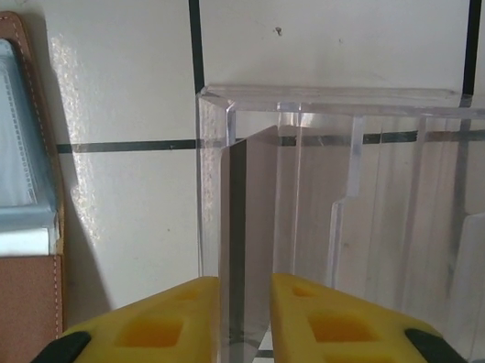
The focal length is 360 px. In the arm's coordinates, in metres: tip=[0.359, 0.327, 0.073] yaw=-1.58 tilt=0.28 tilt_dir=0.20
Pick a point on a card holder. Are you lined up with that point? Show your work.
Card holder: pixel (3, 187)
Where the gripper would land: (250, 214)
Error right in the picture: about -0.100 m
Error up in the picture: about 0.015 m
Picture right, in the arm's axes = (cos(yaw), sin(yaw)) = (cos(-1.58), sin(-1.58)) = (-0.009, -1.000)
Picture up, in the arm's axes = (-sin(yaw), cos(yaw)) = (1.000, -0.009)
Move = error right * picture right + error up * picture up = -0.100 * (-0.009, -1.000) + 0.015 * (1.000, -0.009) = (0.016, 0.100) m
Target = tip + move = (0.359, 0.327) + (0.016, 0.100) = (0.375, 0.427) m
Length of the move = sqrt(0.016^2 + 0.100^2) = 0.101 m
Lined up (within 0.02 m)? 0.101 >= 0.02, so no
